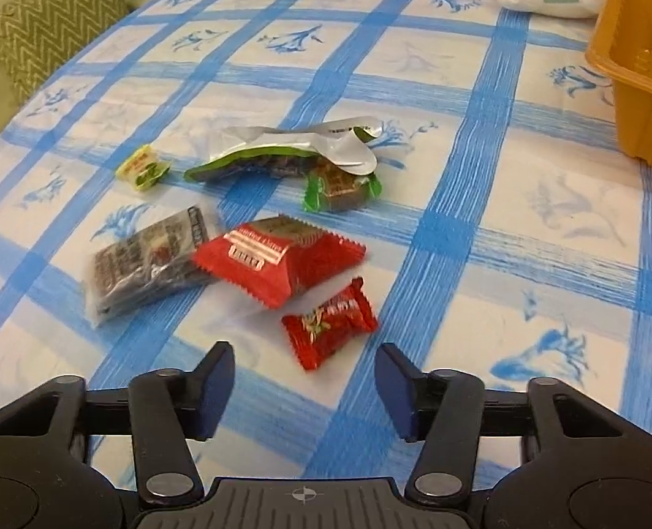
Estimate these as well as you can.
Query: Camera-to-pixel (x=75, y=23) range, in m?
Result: 0.948 meters from the camera.
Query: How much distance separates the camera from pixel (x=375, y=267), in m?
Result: I'd say 0.221 meters.
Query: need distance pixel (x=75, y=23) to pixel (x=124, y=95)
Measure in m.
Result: It's about 0.879 meters.
